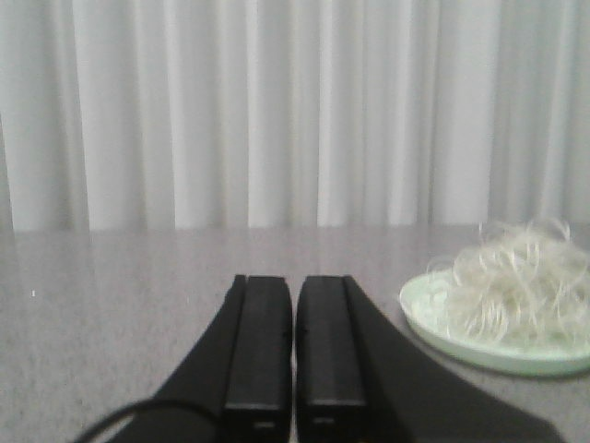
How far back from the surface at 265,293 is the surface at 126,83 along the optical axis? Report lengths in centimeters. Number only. 68
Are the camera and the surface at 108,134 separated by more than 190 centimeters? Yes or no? no
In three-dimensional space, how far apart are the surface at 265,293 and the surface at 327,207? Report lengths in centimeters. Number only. 71
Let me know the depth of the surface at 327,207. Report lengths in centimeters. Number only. 82
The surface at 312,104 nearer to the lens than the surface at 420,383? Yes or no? no
